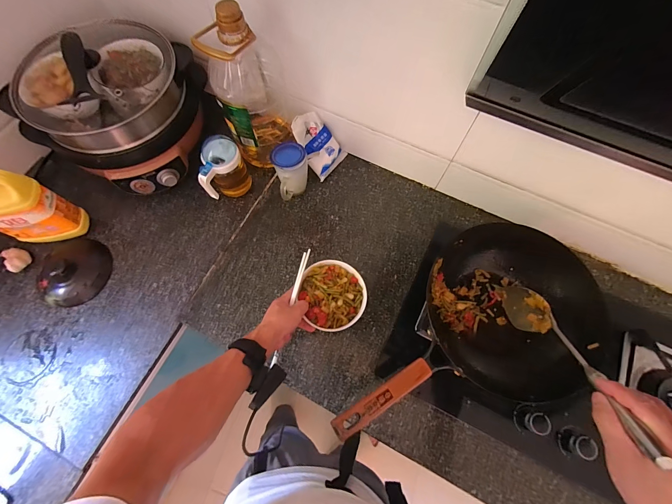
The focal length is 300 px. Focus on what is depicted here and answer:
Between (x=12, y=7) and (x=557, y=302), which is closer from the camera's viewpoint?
(x=557, y=302)

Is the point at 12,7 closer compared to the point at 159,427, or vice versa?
the point at 159,427

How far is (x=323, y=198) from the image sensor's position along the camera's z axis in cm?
78.7

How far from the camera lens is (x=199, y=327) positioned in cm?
66.4

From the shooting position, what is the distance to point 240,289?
0.69 meters

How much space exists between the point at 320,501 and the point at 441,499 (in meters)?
1.23

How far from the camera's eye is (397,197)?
78.9 cm

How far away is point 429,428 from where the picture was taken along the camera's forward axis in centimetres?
60.5

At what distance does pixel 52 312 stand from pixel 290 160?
2.088 feet

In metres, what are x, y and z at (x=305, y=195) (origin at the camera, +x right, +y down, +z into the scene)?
(-0.080, -0.152, 0.792)

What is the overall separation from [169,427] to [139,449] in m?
0.03

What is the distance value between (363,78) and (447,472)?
840mm

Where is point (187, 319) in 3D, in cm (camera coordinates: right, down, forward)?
(-33.4, 15.1, 66.7)

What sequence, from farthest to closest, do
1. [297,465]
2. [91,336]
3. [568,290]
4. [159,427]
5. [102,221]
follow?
[102,221] → [91,336] → [568,290] → [297,465] → [159,427]

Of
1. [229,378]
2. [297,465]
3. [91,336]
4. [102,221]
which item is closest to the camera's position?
[229,378]

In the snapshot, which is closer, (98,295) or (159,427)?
(159,427)

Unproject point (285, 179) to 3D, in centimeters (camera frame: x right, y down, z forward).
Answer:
(-11.8, -16.9, 69.0)

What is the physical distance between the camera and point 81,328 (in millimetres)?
658

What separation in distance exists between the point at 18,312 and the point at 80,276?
6.14 inches

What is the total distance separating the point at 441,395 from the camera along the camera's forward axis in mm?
877

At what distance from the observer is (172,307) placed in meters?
0.68

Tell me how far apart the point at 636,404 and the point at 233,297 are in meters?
0.67

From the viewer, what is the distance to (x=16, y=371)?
633mm
